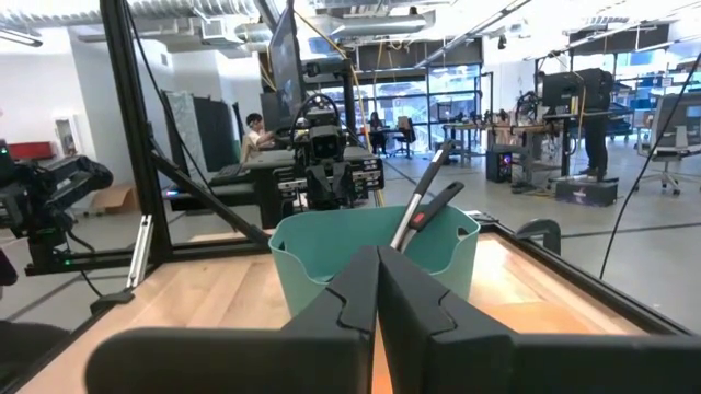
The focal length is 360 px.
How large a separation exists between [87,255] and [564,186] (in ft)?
13.205

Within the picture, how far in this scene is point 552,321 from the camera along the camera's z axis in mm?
435

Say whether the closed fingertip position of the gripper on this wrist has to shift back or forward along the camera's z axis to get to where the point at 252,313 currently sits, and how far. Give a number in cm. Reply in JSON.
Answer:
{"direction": "forward", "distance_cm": 41.0}

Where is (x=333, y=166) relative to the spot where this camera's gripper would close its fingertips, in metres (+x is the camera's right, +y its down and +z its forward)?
(-0.033, -0.071, 0.475)

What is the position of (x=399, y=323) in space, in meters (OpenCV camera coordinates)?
(0.011, 0.027, 0.077)

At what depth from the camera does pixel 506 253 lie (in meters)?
0.660

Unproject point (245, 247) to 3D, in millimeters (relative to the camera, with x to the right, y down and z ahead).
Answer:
(-217, 105, 760)

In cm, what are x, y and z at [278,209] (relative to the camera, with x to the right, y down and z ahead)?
(-23.4, 3.7, 121.8)

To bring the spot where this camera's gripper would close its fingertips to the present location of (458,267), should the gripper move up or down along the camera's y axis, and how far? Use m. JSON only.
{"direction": "down", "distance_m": 0.066}

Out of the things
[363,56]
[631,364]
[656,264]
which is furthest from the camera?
[363,56]

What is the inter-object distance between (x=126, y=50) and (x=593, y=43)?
6048 millimetres

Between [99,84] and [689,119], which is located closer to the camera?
[689,119]

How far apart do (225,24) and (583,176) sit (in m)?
4.605

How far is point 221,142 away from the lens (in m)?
5.044

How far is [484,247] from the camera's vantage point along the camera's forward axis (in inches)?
27.52

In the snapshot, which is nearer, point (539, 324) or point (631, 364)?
point (631, 364)

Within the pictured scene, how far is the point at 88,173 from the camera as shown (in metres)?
0.820

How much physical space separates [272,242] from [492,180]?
483.3 cm

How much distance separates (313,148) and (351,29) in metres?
4.784

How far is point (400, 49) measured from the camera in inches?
210.49

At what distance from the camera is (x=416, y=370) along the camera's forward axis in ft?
0.215

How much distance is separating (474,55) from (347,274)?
5950 mm

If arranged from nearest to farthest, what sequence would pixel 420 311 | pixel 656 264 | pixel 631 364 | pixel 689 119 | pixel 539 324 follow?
pixel 631 364 → pixel 420 311 → pixel 539 324 → pixel 656 264 → pixel 689 119

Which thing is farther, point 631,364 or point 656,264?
point 656,264

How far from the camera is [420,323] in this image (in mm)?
63

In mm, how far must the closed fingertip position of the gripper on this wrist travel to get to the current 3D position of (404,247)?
448

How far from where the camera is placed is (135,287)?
0.643 metres
